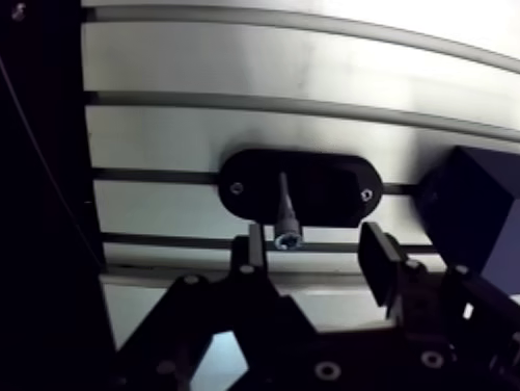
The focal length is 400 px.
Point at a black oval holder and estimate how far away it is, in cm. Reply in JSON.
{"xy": [325, 187], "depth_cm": 23.6}
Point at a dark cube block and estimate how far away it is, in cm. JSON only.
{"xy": [498, 212], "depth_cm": 19.2}
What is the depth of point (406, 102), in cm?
22.3
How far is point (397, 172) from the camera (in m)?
0.248
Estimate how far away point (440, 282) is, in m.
0.129
